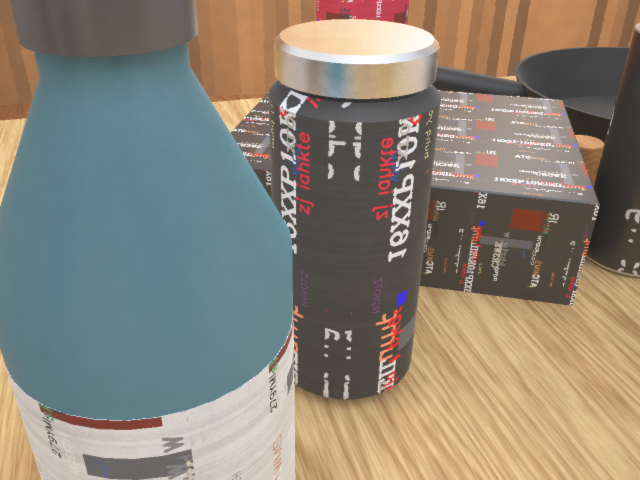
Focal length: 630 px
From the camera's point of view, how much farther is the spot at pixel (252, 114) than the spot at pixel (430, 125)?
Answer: 18.3 cm.
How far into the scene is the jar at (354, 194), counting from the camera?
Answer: 21.4 cm.
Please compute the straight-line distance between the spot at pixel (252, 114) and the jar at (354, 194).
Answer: 20.3 cm.
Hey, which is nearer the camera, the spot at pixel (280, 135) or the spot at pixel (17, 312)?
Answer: The spot at pixel (17, 312).
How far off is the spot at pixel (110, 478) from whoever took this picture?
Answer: 12.4 cm.
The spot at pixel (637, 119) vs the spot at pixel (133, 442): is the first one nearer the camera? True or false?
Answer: False.
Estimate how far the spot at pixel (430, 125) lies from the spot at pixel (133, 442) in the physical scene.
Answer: 14.4 cm.
